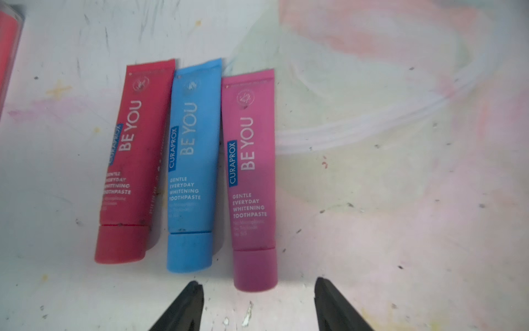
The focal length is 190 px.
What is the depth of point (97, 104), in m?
0.160
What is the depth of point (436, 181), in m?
0.139
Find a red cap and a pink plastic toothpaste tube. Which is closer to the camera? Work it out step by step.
Red cap: at (122, 240), depth ≈ 12.0 cm
Pink plastic toothpaste tube: at (248, 107), depth ≈ 14.1 cm
Depths: 12.0 < 14.1
Answer: red cap
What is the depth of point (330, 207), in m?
0.139
